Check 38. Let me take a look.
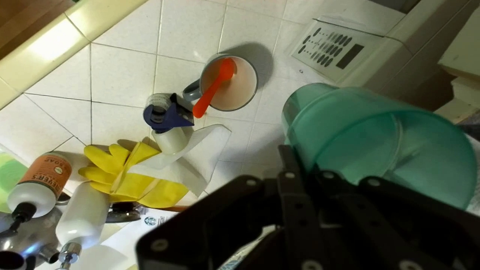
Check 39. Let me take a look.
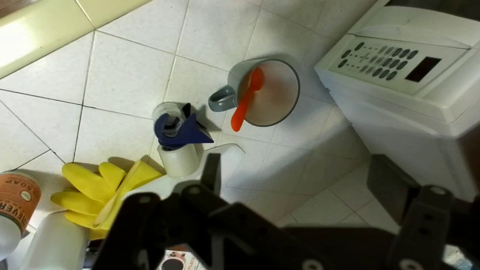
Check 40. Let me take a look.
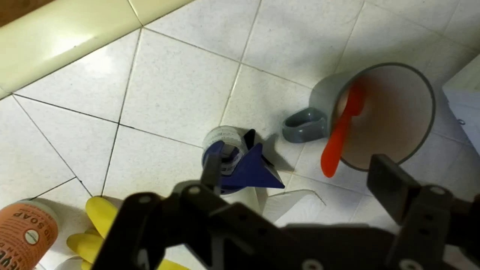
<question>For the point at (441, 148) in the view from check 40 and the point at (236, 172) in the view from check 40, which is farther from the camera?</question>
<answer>the point at (441, 148) in the view from check 40</answer>
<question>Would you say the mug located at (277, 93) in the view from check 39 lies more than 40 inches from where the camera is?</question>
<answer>nope</answer>
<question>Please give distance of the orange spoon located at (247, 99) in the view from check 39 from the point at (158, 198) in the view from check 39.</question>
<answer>11.5 inches</answer>
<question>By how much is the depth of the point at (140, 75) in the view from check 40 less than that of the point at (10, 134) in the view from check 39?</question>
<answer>3.3 inches</answer>
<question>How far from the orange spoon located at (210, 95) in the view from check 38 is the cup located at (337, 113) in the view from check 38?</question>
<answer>13.1 inches</answer>
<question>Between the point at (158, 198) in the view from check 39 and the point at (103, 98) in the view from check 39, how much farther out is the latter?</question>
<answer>11.6 inches</answer>
